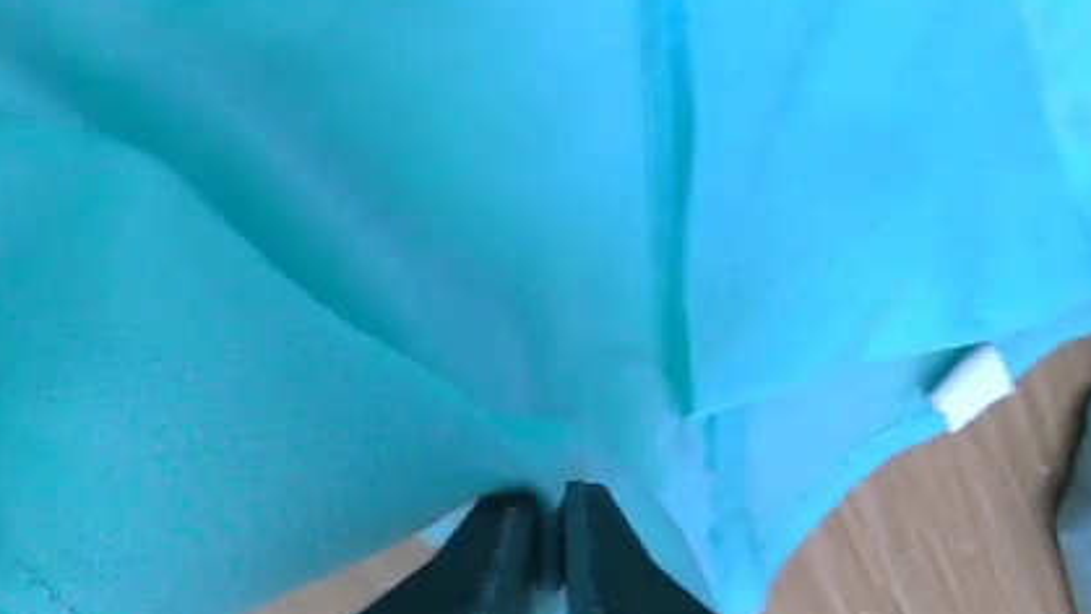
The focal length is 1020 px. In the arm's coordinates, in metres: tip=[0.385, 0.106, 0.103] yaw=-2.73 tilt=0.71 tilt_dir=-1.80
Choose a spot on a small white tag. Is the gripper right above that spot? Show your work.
Small white tag: pixel (975, 383)
Going straight down, the gripper lands at: (542, 504)
Error right in the image ≈ 0.172 m
Error up in the image ≈ -0.027 m (measured parallel to the ground, though from here the point appears above the landing spot)
Image right, in the arm's axes = (cos(yaw), sin(yaw)) = (cos(-2.73), sin(-2.73)) = (-0.916, -0.400)
Image up, in the arm's axes = (-sin(yaw), cos(yaw)) = (0.400, -0.916)
Move = error right × image right + error up × image up = 0.172 × (-0.916, -0.400) + (-0.027) × (0.400, -0.916) = (-0.168, -0.044) m
New position = tip + move = (0.385, 0.106) + (-0.168, -0.044) = (0.217, 0.062) m
Length of the move = √((-0.168)² + (-0.044)²) = 0.174 m
Lined up (within 0.02 m)? 0.174 ≥ 0.02, so no
